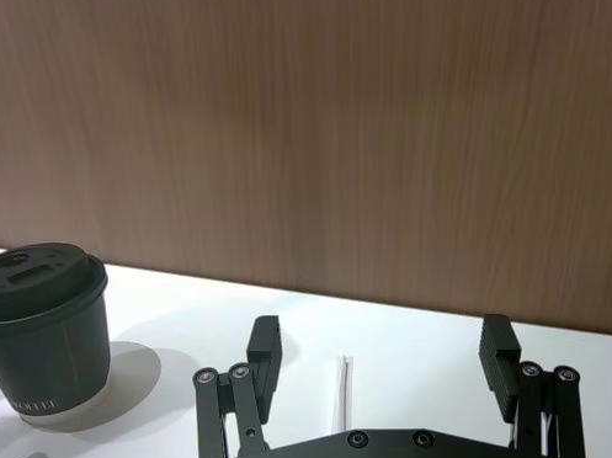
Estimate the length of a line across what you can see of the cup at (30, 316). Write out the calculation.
Physical size ≈ 12.1 cm
Edges: (28, 245), (35, 424)
Size in the image = √((35 - 28)² + (424 - 245)²) = 179 px
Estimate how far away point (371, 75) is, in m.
0.38
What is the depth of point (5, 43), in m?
0.44
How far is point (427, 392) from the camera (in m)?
0.36
